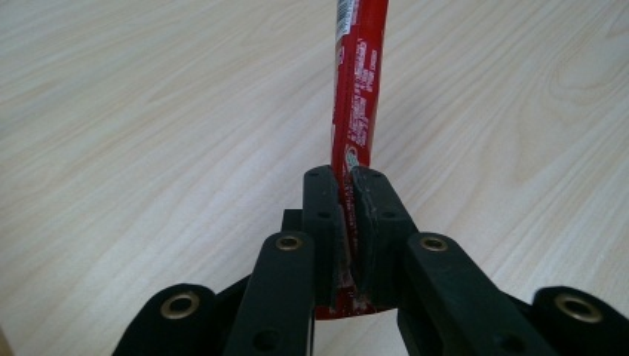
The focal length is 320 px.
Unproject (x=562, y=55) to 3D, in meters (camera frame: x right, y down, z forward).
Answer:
(0.176, -0.087, 0.227)

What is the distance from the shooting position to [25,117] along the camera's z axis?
0.196m

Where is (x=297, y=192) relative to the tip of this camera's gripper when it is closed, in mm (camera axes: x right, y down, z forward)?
(-19, 0, 61)

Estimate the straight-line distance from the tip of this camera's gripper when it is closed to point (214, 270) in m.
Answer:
0.080

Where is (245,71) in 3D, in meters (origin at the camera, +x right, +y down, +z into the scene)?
(-0.046, -0.071, 0.215)

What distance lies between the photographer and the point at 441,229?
0.544 feet

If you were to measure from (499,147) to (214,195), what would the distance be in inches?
6.54

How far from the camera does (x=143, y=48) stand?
0.225 m

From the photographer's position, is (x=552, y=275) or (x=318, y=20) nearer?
(x=552, y=275)

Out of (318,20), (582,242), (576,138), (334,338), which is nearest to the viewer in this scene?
(334,338)

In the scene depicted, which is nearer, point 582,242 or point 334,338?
point 334,338

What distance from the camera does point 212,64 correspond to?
21.8 centimetres

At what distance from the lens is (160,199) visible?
17.2 centimetres

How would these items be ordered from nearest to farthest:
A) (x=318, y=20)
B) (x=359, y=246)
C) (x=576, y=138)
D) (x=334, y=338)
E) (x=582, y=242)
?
(x=359, y=246), (x=334, y=338), (x=582, y=242), (x=576, y=138), (x=318, y=20)

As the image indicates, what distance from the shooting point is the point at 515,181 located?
17.9cm

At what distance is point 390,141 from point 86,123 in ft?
0.603

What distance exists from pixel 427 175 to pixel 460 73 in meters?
0.086

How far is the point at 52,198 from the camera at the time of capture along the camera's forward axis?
6.75 inches

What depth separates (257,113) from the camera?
19.9 cm

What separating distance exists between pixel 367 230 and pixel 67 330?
0.147 m

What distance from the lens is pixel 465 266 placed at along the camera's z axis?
0.066 m

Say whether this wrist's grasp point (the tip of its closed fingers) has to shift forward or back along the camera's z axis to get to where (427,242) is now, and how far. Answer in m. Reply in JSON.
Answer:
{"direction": "back", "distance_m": 0.039}

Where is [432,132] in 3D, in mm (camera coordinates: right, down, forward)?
(71, -27, 194)

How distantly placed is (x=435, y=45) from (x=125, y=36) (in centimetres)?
22.2

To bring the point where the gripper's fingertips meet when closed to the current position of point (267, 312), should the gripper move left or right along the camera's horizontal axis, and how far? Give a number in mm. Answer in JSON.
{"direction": "left", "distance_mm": 18}

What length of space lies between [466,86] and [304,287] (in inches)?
7.83

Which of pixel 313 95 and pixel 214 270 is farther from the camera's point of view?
pixel 313 95
